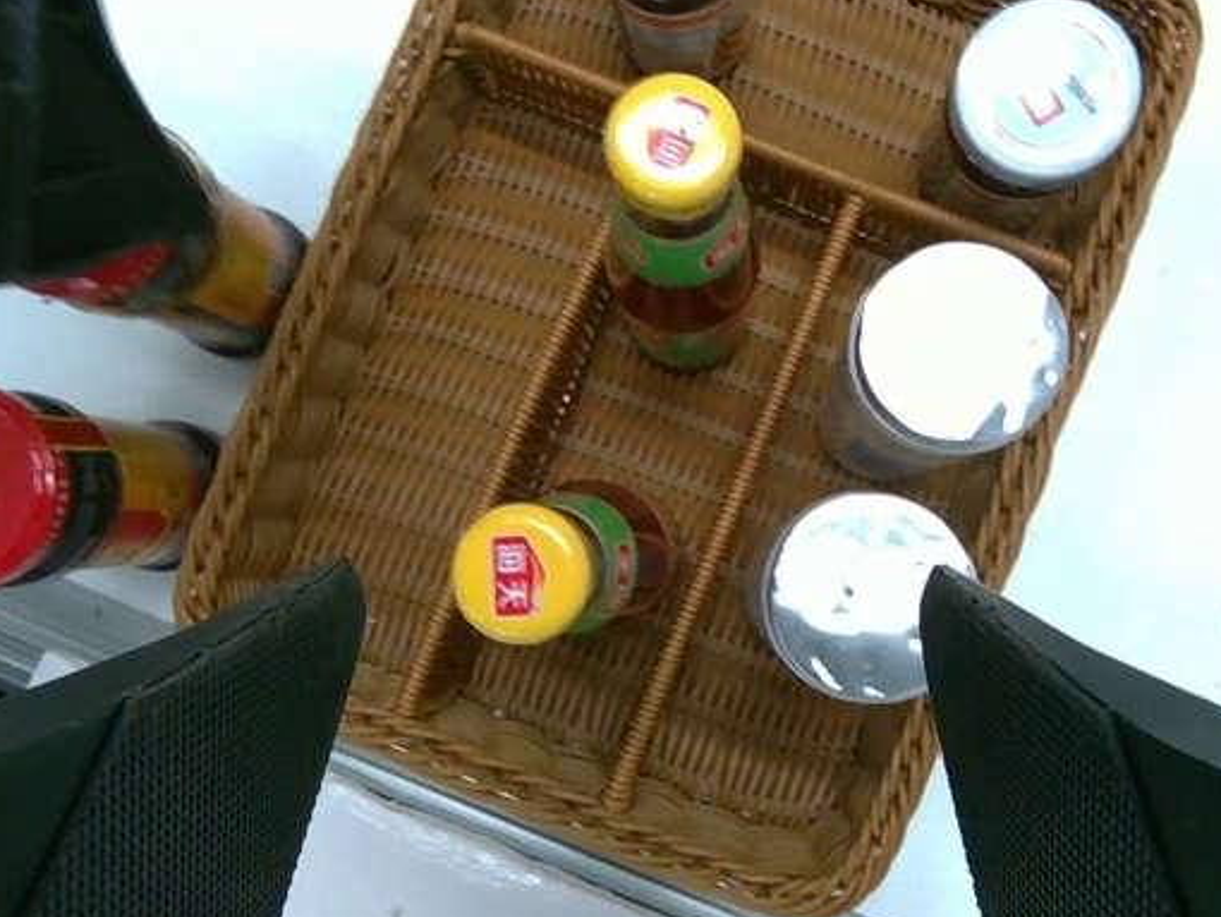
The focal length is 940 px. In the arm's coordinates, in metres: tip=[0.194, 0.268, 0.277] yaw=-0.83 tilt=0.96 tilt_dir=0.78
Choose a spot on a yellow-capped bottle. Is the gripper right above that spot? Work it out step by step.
Yellow-capped bottle: pixel (681, 243)
Spot straight below the gripper: (692, 564)
Gap right in the picture ≈ 0.001 m
Gap up in the picture ≈ 0.089 m
Picture right, in the arm's axes = (cos(yaw), sin(yaw)) = (cos(-0.83), sin(-0.83)) = (0.675, -0.738)
Picture up, in the arm's axes = (-sin(yaw), cos(yaw)) = (0.738, 0.675)
Move = gap right × picture right + gap up × picture up = 0.001 × (0.675, -0.738) + 0.089 × (0.738, 0.675) = (0.066, 0.059) m
Goal = tip + move = (0.194, 0.268) + (0.066, 0.059) = (0.260, 0.327) m
Distance to move = √(0.066² + 0.059²) = 0.089 m
Lined up (within 0.02 m)? 0.089 ≥ 0.02, so no
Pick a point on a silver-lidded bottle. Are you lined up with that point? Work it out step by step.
Silver-lidded bottle: pixel (956, 350)
Spot straight below the gripper: (692, 564)
Gap right in the picture ≈ 0.077 m
Gap up in the picture ≈ 0.061 m
Picture right, in the arm's axes = (cos(yaw), sin(yaw)) = (cos(-0.83), sin(-0.83)) = (0.675, -0.738)
Picture up, in the arm's axes = (-sin(yaw), cos(yaw)) = (0.738, 0.675)
Move = gap right × picture right + gap up × picture up = 0.077 × (0.675, -0.738) + 0.061 × (0.738, 0.675) = (0.097, -0.016) m
Goal = tip + move = (0.194, 0.268) + (0.097, -0.016) = (0.291, 0.252) m
Distance to move = √(0.097² + (-0.016)²) = 0.098 m
Lined up (within 0.02 m)? 0.098 ≥ 0.02, so no
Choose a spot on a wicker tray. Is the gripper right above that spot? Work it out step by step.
Wicker tray: pixel (451, 367)
Spot straight below the gripper: (692, 564)
Gap right in the picture ≈ -0.110 m
Gap up in the picture ≈ 0.086 m
Picture right, in the arm's axes = (cos(yaw), sin(yaw)) = (cos(-0.83), sin(-0.83)) = (0.675, -0.738)
Picture up, in the arm's axes = (-sin(yaw), cos(yaw)) = (0.738, 0.675)
Move = gap right × picture right + gap up × picture up = -0.110 × (0.675, -0.738) + 0.086 × (0.738, 0.675) = (-0.011, 0.139) m
Goal = tip + move = (0.194, 0.268) + (-0.011, 0.139) = (0.183, 0.407) m
Distance to move = √((-0.011)² + 0.139²) = 0.139 m
Lined up (within 0.02 m)? 0.139 ≥ 0.02, so no
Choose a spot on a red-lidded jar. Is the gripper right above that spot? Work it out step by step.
Red-lidded jar: pixel (32, 492)
Spot straight below the gripper: (692, 564)
Gap right in the picture ≈ -0.203 m
Gap up in the picture ≈ 0.021 m
Picture right, in the arm's axes = (cos(yaw), sin(yaw)) = (cos(-0.83), sin(-0.83)) = (0.675, -0.738)
Picture up, in the arm's axes = (-sin(yaw), cos(yaw)) = (0.738, 0.675)
Move = gap right × picture right + gap up × picture up = -0.203 × (0.675, -0.738) + 0.021 × (0.738, 0.675) = (-0.122, 0.164) m
Goal = tip + move = (0.194, 0.268) + (-0.122, 0.164) = (0.072, 0.432) m
Distance to move = √((-0.122)² + 0.164²) = 0.204 m
Lined up (within 0.02 m)? 0.204 ≥ 0.02, so no
